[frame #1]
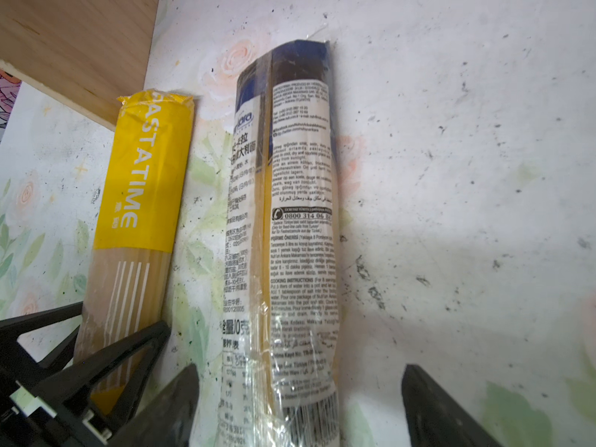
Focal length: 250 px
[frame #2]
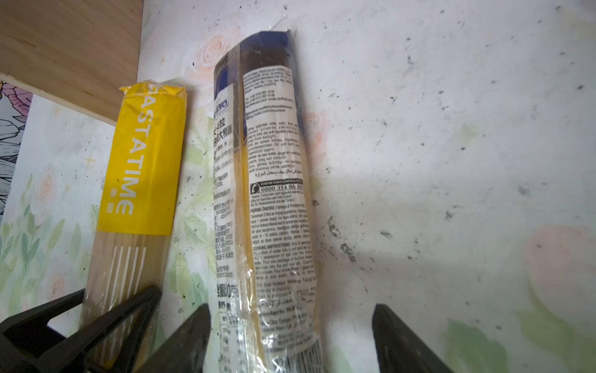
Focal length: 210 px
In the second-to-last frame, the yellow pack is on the left.
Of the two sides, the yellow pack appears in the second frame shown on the left.
